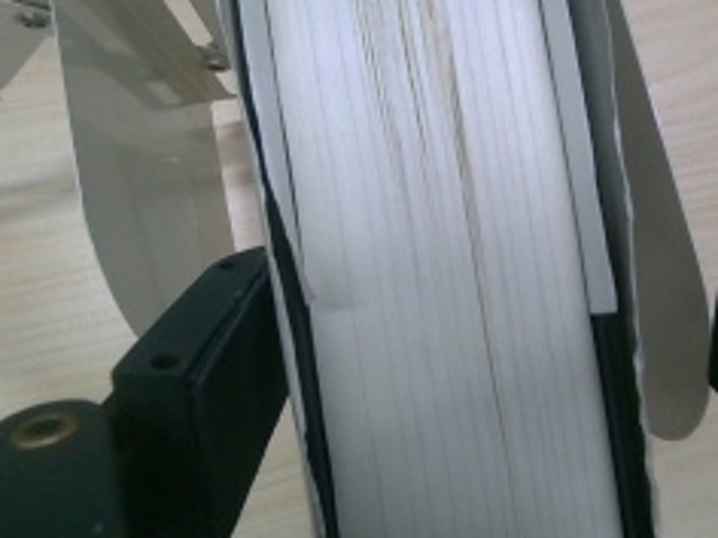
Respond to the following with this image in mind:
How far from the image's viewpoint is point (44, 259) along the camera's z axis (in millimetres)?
288

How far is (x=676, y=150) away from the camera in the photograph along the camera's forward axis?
28.9cm

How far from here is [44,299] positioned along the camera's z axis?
0.286 m

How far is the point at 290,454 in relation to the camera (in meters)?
0.280

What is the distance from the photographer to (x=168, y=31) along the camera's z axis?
203 mm

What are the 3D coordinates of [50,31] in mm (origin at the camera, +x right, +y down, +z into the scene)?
(-85, -66, 191)

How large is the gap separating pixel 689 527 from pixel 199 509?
0.894 feet

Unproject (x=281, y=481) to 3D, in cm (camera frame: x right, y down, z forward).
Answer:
(-3.1, 8.7, 27.9)

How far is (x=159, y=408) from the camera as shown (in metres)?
0.070

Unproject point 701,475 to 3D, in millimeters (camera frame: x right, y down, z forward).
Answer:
(151, 92, 277)

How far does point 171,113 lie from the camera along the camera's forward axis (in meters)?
0.228

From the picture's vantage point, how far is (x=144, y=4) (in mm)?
182

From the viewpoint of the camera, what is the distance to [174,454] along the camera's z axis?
0.071 metres

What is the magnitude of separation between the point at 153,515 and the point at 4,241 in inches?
9.84
